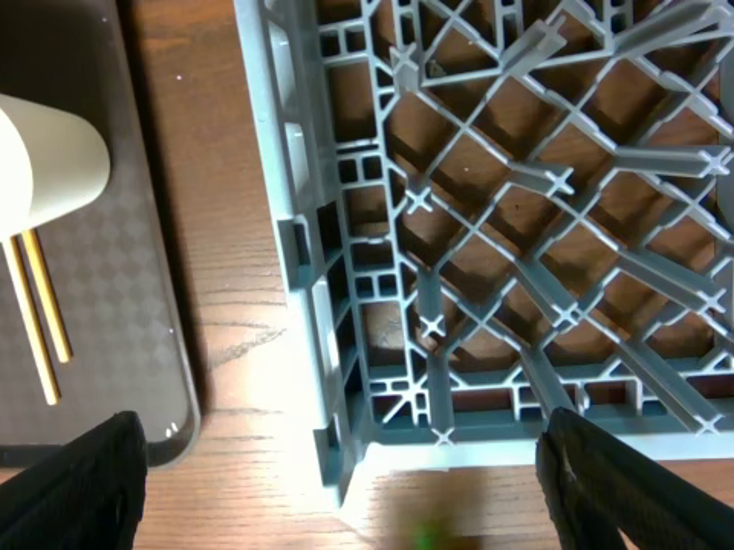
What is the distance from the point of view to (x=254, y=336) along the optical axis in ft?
1.062

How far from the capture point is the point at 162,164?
299 mm

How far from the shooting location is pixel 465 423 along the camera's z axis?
30.8 cm

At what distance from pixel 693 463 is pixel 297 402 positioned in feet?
0.822

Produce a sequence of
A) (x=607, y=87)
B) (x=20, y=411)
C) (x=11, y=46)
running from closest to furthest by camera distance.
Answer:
1. (x=607, y=87)
2. (x=11, y=46)
3. (x=20, y=411)

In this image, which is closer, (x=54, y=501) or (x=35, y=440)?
(x=54, y=501)

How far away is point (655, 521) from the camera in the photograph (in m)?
0.070

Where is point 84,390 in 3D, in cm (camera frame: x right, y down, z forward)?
(-20.3, 8.3, 34.3)

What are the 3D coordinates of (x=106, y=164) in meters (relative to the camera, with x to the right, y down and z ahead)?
(-0.160, -0.068, 0.292)

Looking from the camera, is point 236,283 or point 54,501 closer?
point 54,501

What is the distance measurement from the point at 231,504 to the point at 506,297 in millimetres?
249

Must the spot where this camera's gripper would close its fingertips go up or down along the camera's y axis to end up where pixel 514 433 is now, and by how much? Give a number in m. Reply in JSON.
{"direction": "down", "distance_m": 0.058}

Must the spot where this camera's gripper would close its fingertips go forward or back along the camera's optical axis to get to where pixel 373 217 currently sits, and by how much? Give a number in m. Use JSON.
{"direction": "forward", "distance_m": 0.192}

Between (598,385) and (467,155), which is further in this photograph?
(598,385)

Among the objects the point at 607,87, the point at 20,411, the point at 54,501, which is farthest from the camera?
the point at 20,411

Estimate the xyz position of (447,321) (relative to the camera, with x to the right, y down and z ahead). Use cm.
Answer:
(4.8, 2.8, 30.5)

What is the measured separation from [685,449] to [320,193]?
245mm

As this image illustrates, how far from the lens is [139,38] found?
11.04 inches

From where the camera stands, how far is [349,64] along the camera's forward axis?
264 millimetres

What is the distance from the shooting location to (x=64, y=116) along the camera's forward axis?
0.264m

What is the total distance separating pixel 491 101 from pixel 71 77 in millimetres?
248

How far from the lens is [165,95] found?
28.7 centimetres

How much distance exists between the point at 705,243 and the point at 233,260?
0.269 m

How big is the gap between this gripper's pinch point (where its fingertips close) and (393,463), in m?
0.221

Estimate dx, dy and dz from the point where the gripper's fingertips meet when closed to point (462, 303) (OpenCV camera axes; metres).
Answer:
(0.060, -0.018, 0.189)

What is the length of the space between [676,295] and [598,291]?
37 millimetres

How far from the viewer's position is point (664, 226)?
0.867ft
